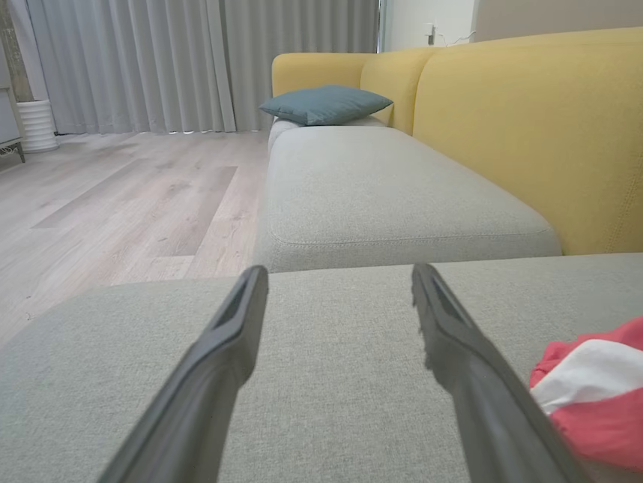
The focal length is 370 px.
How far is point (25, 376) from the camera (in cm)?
29.8
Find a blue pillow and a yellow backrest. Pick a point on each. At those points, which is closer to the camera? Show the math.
Blue pillow: at (332, 105), depth ≈ 163.2 cm
Yellow backrest: at (625, 124), depth ≈ 57.6 cm
Depths: 57.6 < 163.2
Closer: yellow backrest
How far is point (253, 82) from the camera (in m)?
3.456
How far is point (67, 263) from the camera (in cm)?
120.6
